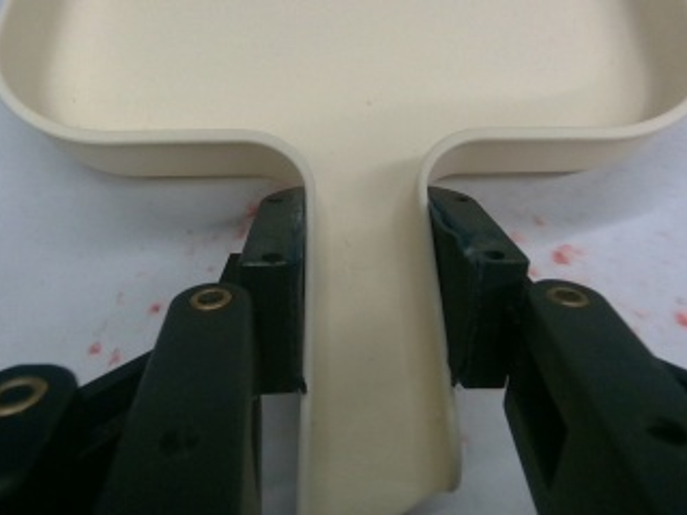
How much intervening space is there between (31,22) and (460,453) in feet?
0.465

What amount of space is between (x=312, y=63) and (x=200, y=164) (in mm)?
44

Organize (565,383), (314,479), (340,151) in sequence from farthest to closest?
(340,151) > (314,479) > (565,383)

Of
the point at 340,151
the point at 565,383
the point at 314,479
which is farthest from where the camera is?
the point at 340,151

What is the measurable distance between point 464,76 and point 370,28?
3.0cm

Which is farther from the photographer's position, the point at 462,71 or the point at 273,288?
the point at 462,71

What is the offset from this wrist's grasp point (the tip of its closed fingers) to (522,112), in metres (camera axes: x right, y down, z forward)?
(0.042, -0.032, 0.011)

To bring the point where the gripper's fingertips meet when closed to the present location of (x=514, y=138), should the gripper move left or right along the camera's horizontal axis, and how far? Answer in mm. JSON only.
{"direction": "right", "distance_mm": 32}

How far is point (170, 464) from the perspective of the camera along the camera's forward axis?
46 mm

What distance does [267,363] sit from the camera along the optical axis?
0.078 m

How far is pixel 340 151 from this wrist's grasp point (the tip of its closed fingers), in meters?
0.023

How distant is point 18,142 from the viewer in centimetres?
12.5

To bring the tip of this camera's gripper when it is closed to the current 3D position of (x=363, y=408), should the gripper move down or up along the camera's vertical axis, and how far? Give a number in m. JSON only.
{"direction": "down", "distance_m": 0.035}

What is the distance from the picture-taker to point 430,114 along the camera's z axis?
118 mm

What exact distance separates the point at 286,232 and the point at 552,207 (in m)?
0.077

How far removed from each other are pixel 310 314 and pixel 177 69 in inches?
3.05

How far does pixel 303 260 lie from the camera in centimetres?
8.8

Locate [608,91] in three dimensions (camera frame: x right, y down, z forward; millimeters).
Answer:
(70, -44, 124)

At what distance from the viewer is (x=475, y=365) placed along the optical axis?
0.262ft

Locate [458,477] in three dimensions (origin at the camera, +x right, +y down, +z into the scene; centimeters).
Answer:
(2.2, 4.2, 8.9)

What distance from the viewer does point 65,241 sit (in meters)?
0.117

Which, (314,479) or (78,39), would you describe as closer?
(314,479)

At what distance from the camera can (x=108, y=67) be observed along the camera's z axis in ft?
0.399

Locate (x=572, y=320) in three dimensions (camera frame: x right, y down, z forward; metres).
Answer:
(0.033, 0.009, 0.068)

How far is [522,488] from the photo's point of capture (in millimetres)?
102

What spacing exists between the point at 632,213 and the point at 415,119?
2.50 inches

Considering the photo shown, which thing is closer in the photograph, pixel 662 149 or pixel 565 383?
pixel 565 383
